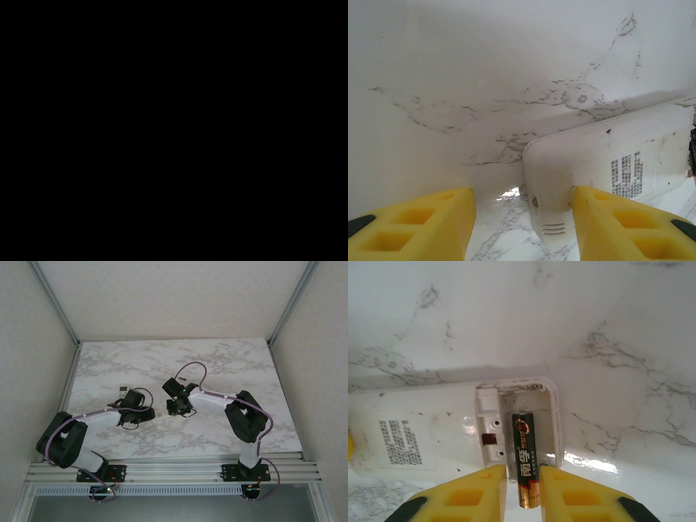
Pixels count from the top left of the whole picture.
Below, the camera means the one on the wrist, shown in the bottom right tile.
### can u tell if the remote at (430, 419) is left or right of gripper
Left

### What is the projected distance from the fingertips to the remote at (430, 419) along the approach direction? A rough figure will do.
0.02 m

